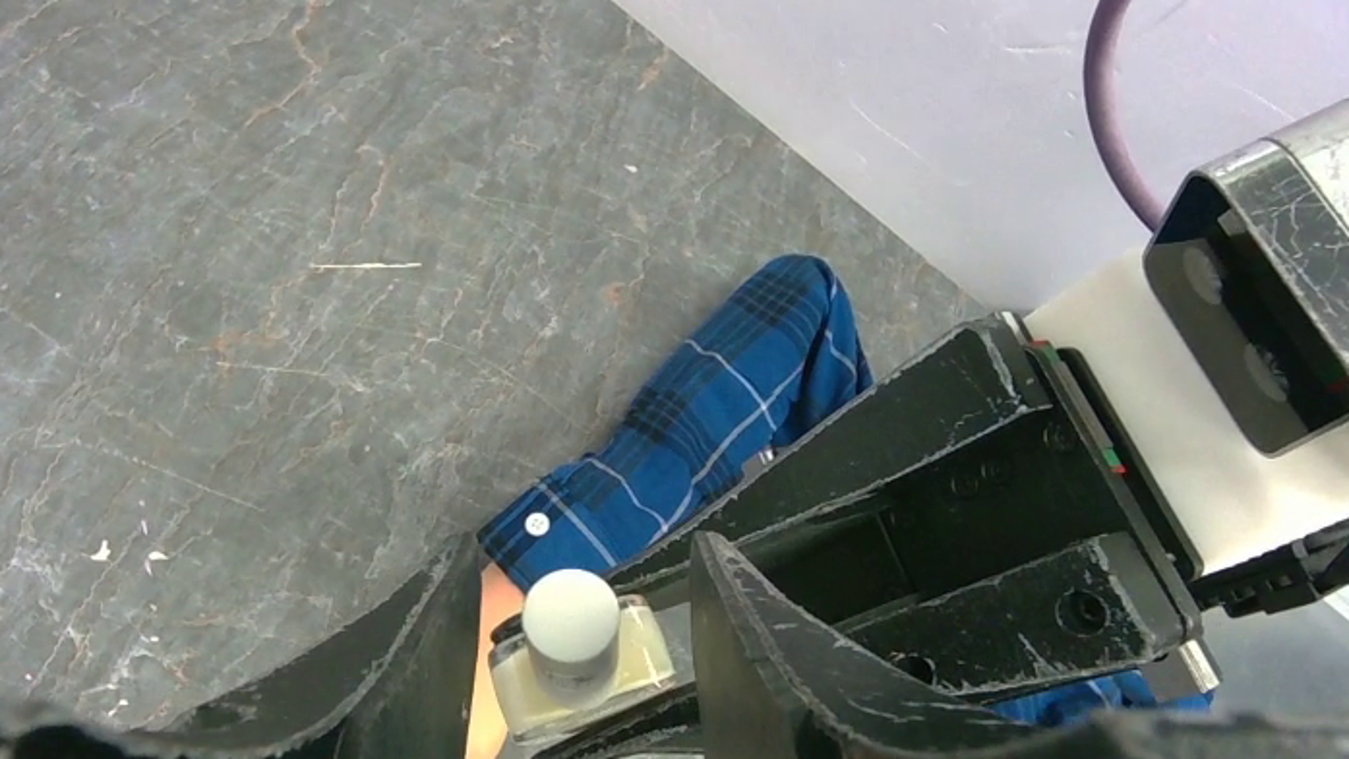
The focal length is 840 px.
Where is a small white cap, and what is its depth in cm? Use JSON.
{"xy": [569, 608], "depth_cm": 16.1}
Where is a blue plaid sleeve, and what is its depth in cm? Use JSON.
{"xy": [769, 368], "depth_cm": 54.0}
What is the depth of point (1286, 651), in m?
0.661
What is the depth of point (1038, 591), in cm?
14.8
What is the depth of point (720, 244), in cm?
64.8
